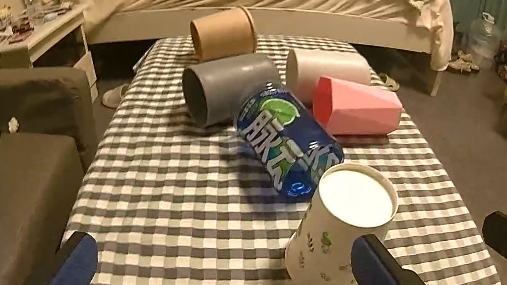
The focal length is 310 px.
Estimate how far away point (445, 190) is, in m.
0.27
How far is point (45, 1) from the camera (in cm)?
117.3
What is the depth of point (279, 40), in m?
0.57
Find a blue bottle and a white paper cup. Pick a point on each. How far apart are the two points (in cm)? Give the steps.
Blue bottle: pixel (288, 143), depth: about 24.1 cm
White paper cup: pixel (337, 231), depth: about 16.4 cm
Difference across the image: about 5.3 cm
Depth difference = 24.1 - 16.4 = 7.7 cm
Total distance = sqrt(difference across the image^2 + depth difference^2) = sqrt(5.3^2 + 7.7^2) = 9.3 cm
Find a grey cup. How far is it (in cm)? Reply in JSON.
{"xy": [227, 92], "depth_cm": 32.2}
